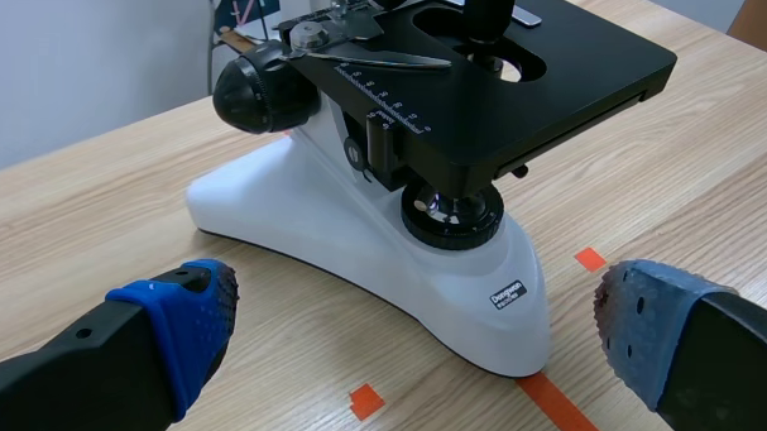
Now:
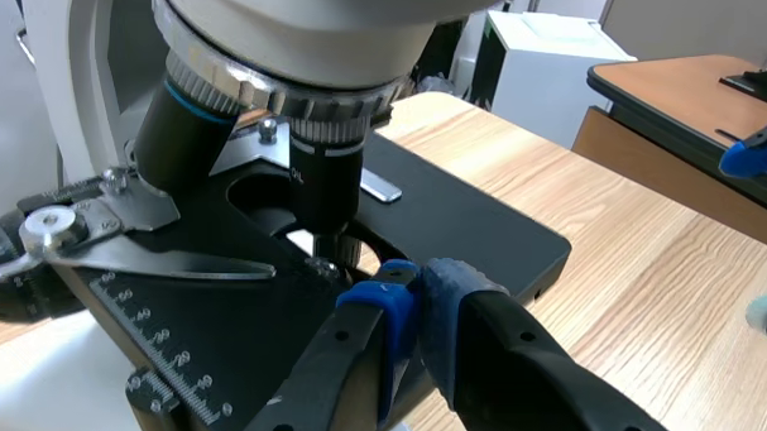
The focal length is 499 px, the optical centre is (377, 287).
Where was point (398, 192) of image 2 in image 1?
[539, 20]
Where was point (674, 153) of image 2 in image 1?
out of view
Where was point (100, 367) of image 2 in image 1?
[295, 178]
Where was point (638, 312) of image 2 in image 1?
[759, 183]
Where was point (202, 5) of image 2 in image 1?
out of view
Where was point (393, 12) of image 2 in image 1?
out of view
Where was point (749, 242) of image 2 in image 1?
out of view
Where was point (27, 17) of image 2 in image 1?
out of view
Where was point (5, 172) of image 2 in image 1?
[166, 68]
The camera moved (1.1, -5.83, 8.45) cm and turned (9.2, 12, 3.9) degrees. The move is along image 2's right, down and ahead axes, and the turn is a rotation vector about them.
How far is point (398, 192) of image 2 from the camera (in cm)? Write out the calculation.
Match in image 1: (539, 20)
Lens distortion: small
Corrected for the turn = (539, 20) rotated by (-9.2, -12, -3.9) degrees = (409, 118)
Parallax in y = 118 - 192 = -74 px
Pixels from centre = 118 - 287 = -169 px
Depth = (focal length * move down - pixels from centre * move ahead) / parallax = (499 * (-5.83) - (-169) * 8.45) / (-74) = (-2909.17 - (-1428.05)) / (-74) = -1481.12 / (-74) = 20.0 cm
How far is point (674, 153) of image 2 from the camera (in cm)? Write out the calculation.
Match in image 1: out of view, so can't triangulate
Depth by eye ~ 80.0 cm
